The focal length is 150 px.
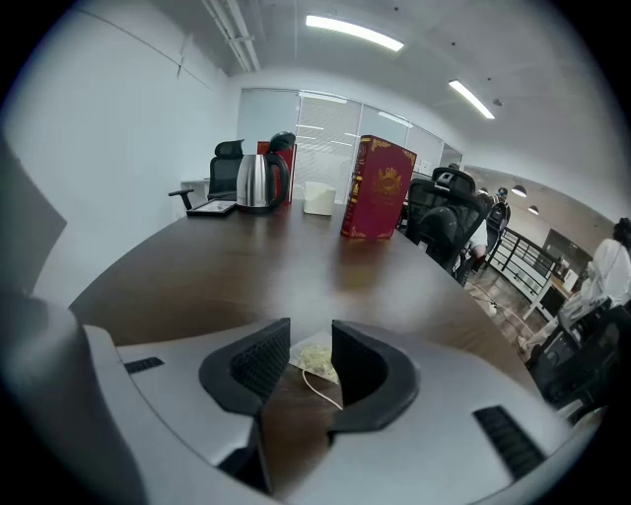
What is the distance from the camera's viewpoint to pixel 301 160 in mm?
2529

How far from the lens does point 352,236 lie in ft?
1.377

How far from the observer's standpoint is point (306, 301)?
0.206 meters

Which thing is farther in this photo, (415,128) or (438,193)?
(415,128)

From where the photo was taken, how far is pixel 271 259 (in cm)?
28.0

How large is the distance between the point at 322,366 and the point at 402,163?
1.537 feet

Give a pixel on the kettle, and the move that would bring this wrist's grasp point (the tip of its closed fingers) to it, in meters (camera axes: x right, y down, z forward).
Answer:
(259, 181), offset (-0.181, -0.283, 0.370)

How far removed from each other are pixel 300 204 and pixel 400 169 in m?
0.466

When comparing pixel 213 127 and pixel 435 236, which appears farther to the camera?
pixel 213 127

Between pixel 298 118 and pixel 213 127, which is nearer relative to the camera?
pixel 213 127

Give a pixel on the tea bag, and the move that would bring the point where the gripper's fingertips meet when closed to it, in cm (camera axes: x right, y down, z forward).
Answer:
(314, 354), offset (0.7, 5.1, 2.1)

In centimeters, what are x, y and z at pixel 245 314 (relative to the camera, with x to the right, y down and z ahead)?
(-8.8, 8.4, 17.1)

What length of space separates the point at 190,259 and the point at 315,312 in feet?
0.827

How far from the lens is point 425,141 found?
244.7cm

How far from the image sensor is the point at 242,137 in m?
2.177

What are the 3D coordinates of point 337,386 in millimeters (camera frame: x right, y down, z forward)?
(23, 134, 113)

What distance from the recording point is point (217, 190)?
4.134 feet

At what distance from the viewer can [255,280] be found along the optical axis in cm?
22.6

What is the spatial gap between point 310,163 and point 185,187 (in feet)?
6.823
